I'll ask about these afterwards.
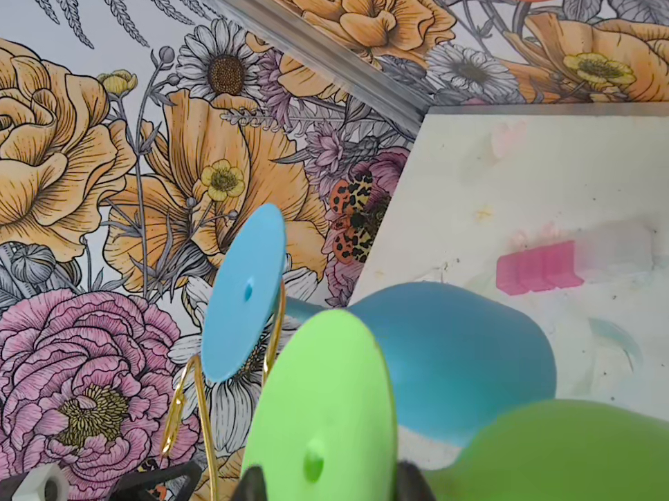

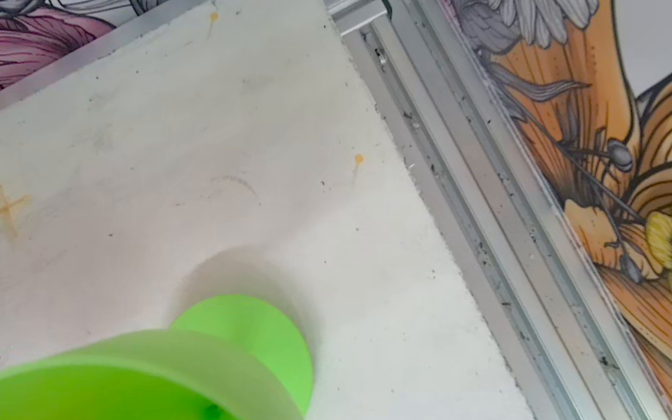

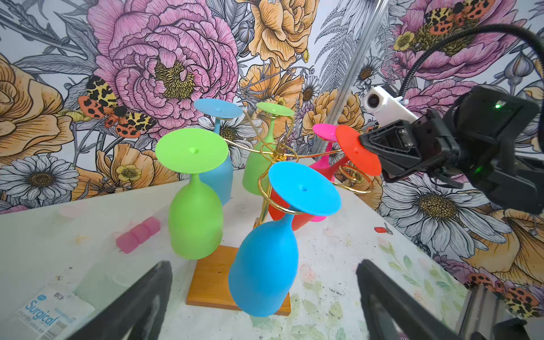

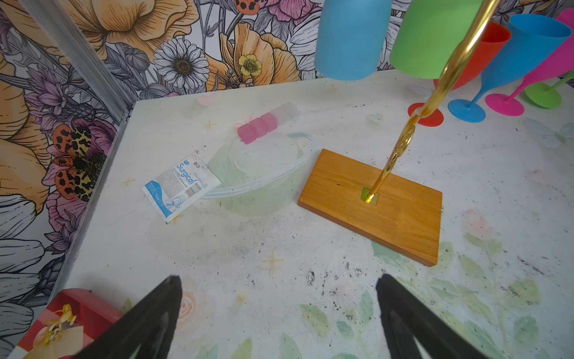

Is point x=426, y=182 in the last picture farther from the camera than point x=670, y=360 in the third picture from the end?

yes

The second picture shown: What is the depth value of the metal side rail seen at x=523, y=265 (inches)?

11.6 in

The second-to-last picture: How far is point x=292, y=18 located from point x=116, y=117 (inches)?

22.1 in

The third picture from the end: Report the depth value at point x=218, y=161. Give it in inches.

10.8 in

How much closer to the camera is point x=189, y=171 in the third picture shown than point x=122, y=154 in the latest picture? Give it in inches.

9.8 in

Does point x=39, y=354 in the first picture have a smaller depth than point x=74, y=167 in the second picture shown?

no

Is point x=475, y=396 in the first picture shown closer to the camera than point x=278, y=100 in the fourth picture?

yes

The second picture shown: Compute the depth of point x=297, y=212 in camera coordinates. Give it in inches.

10.5 in

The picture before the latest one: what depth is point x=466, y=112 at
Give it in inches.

10.9 in

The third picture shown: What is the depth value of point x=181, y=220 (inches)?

10.0 in

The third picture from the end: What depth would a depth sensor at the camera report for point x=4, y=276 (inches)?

10.6 in

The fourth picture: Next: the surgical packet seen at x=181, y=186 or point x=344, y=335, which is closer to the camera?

point x=344, y=335

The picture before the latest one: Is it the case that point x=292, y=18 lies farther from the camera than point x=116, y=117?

yes

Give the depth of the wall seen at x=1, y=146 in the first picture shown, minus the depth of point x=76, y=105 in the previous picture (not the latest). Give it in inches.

5.7 in

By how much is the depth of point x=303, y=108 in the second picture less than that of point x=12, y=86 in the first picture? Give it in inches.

10.8 in

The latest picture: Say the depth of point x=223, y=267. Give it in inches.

12.1 in

